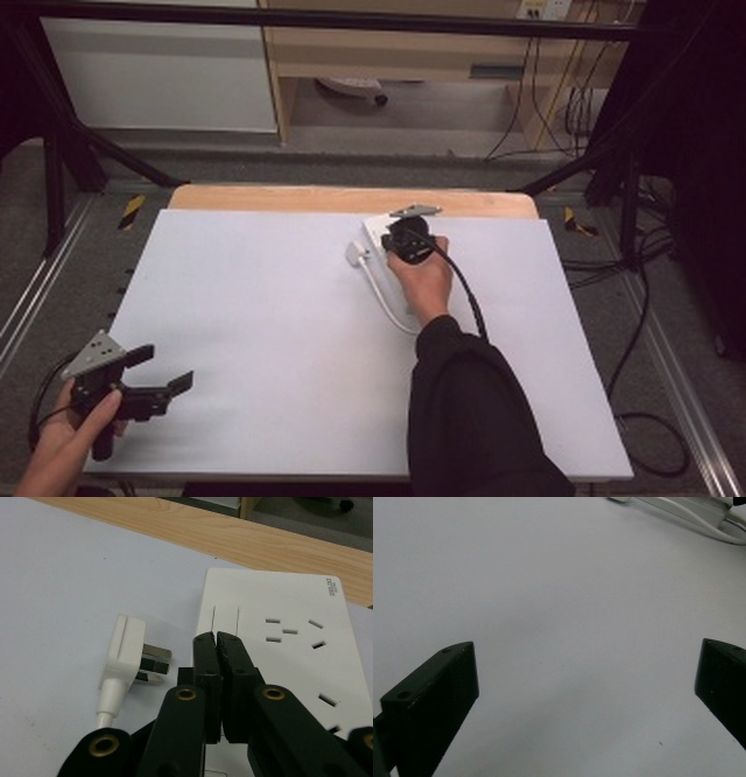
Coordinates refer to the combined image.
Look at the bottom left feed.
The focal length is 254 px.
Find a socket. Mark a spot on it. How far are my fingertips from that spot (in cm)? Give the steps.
Where the fingertips would meet: at (212, 651), depth ≈ 11.2 cm
Socket: at (296, 655), depth ≈ 12.9 cm
Forward = object depth - fingertip depth = 12.9 - 11.2 = 1.7 cm
Right of the fingertips ≈ 4.4 cm
Down from the fingertips ≈ 0.3 cm
Total distance = √(forward² + right² + down²) = √(1.7² + 4.4² + 0.3²) = 4.7 cm
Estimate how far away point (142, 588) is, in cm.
19.8
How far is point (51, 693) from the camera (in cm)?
15.0
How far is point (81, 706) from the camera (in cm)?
14.4
